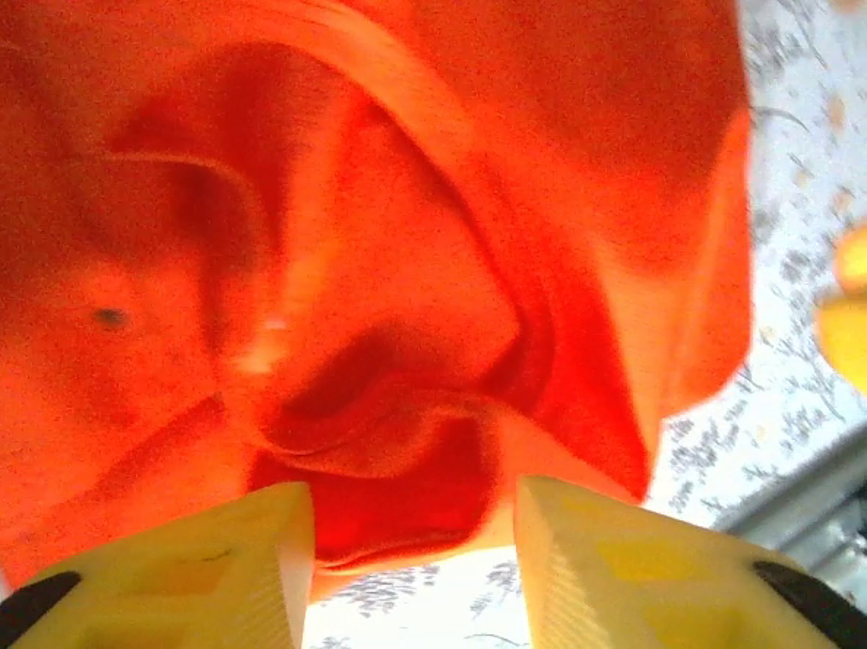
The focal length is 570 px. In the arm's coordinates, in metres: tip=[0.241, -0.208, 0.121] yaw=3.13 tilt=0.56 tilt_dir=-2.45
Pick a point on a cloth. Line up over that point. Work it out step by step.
Cloth: pixel (375, 225)
Going straight down, the gripper lands at: (288, 386)
Gap right in the picture ≈ 0.026 m
Gap up in the picture ≈ 0.048 m
Picture right, in the arm's axes = (cos(yaw), sin(yaw)) = (cos(3.13), sin(3.13)) = (-1.000, 0.012)
Picture up, in the arm's axes = (-sin(yaw), cos(yaw)) = (-0.012, -1.000)
Move = gap right × picture right + gap up × picture up = 0.026 × (-1.000, 0.012) + 0.048 × (-0.012, -1.000) = (-0.027, -0.048) m
Target = tip + move = (0.241, -0.208) + (-0.027, -0.048) = (0.214, -0.256) m
Length of the move = √((-0.027)² + (-0.048)²) = 0.055 m
Lined up before moving (within 0.02 m)? 0.055 ≥ 0.02, so no
